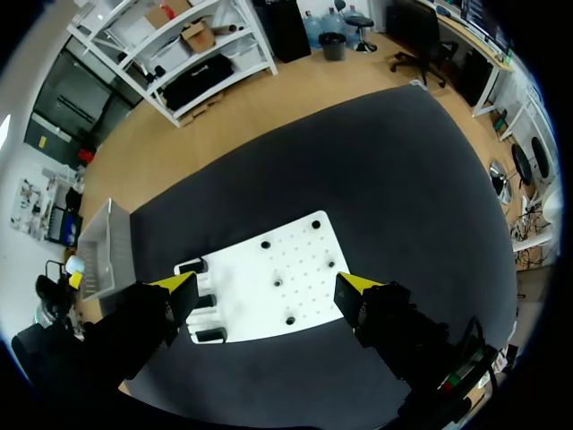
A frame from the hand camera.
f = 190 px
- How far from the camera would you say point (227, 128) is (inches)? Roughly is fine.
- around 59 inches
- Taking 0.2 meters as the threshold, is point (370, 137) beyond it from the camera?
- yes
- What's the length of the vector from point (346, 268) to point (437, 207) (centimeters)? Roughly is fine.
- around 19 centimeters
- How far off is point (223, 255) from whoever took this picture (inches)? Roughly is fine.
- around 12 inches
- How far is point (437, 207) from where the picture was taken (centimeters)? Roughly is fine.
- around 23 centimeters
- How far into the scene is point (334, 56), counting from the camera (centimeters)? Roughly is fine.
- around 130 centimeters
